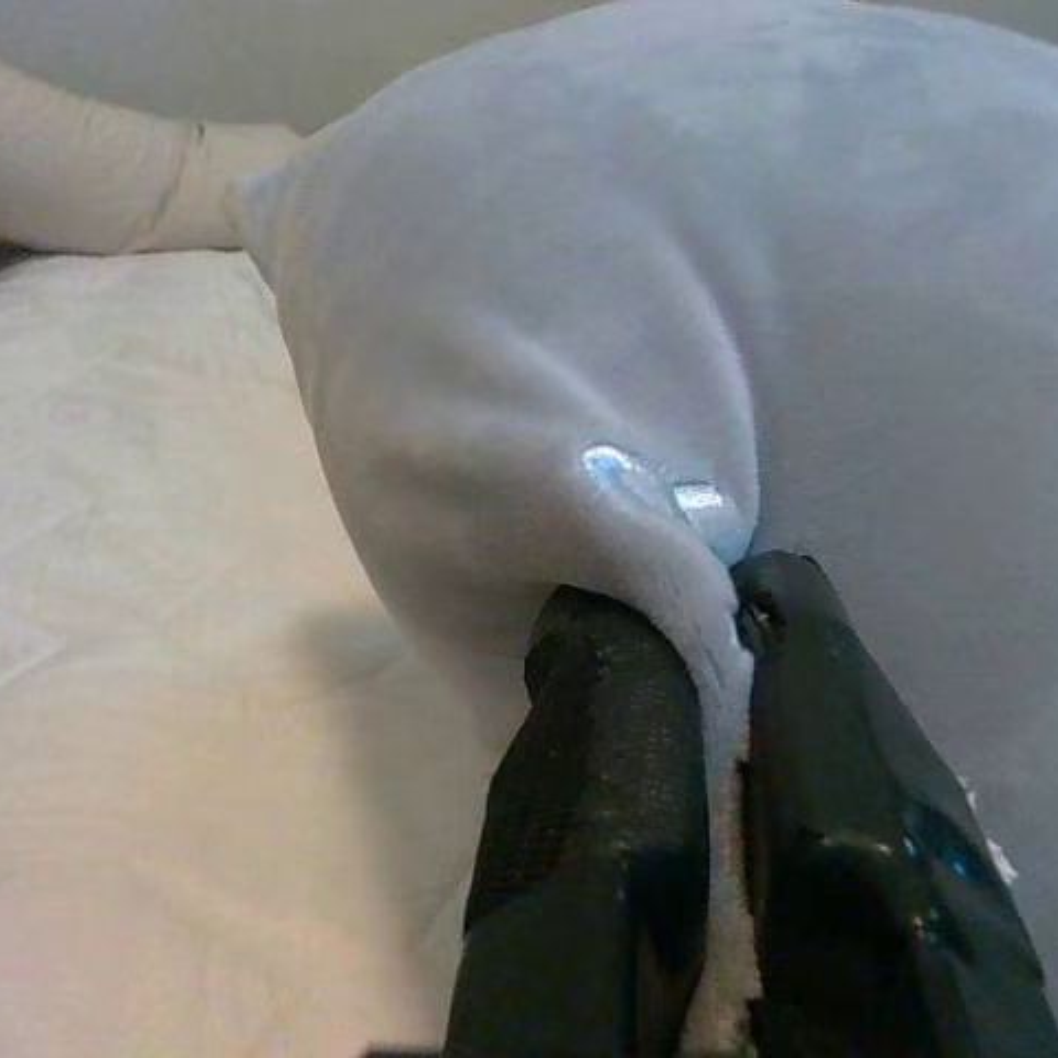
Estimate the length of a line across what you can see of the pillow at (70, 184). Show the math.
Real size: about 15.7 cm
Endpoints: (51, 247), (95, 102)
Apparent size = sqrt((95 - 51)^2 + (247 - 102)^2) = 152 px
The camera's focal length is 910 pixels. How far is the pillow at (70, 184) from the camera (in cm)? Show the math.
Depth = focal length * real size / apparent size = 910 * 15.7 / 152 = 94.0 cm
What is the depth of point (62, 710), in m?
0.386
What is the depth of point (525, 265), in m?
0.118
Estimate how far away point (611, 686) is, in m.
0.067
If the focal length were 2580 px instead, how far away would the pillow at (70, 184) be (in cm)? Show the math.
Depth = focal length * real size / apparent size = 2580 * 15.7 / 152 = 266.5 cm
